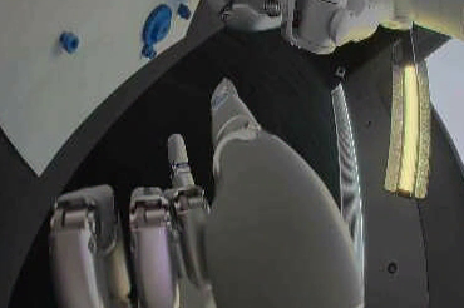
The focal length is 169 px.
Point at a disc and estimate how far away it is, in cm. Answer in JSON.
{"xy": [156, 27], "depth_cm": 22.3}
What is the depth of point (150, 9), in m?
0.20
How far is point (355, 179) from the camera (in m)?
1.42
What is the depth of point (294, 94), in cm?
147.9
